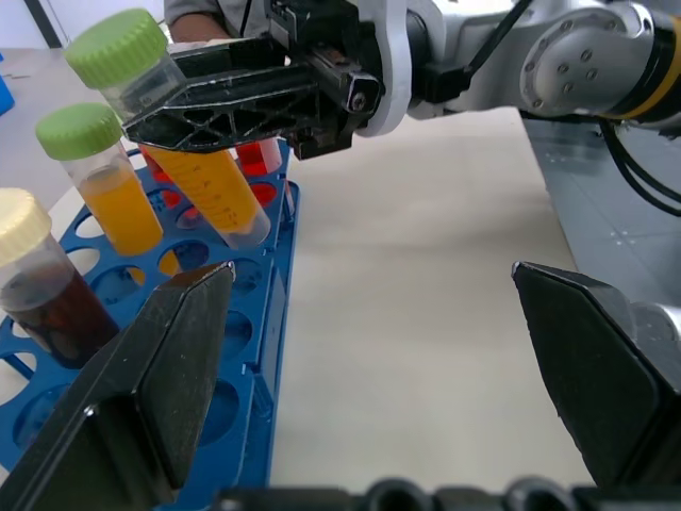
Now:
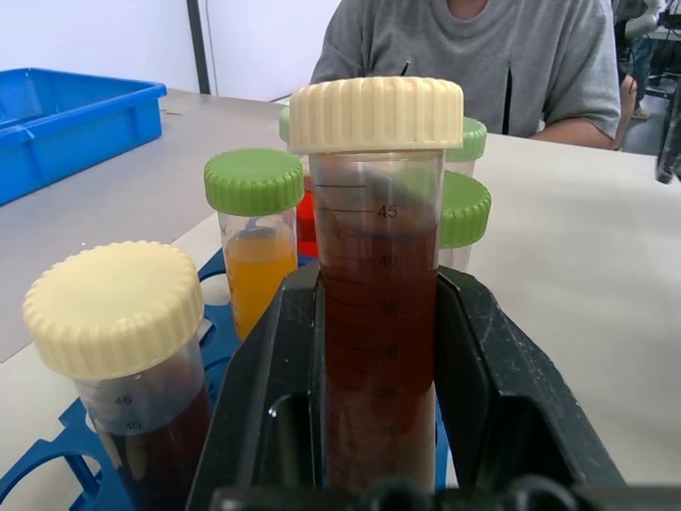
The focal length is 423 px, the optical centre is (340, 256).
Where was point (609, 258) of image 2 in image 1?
[433, 130]
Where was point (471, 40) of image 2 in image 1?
out of view
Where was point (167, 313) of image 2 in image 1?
[27, 228]
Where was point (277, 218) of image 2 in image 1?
[109, 154]
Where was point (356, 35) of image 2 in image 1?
out of view
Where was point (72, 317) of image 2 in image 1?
out of view
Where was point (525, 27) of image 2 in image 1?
out of view
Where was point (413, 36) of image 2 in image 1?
out of view
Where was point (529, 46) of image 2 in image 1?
out of view
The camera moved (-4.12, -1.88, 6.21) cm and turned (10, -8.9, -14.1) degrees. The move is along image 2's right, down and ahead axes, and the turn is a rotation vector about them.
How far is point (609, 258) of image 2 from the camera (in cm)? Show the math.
In image 1: (433, 130)
Lens distortion: small
Corrected for the turn = (433, 130) rotated by (-10, 8.9, 14.1) degrees = (520, 237)
Parallax in x = 520 - 609 = -89 px
Pixels from centre = 520 - 340 = 180 px
Depth = (focal length * move right - pixels from centre * move ahead) / parallax = (423 * (-4.12) - 180 * 6.21) / (-89) = (-1742.76 - 1117.8) / (-89) = -2860.56 / (-89) = 32.1 cm
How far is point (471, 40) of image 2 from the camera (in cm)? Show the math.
In image 1: out of view, so can't triangulate
Depth by eye ≈ 70.5 cm
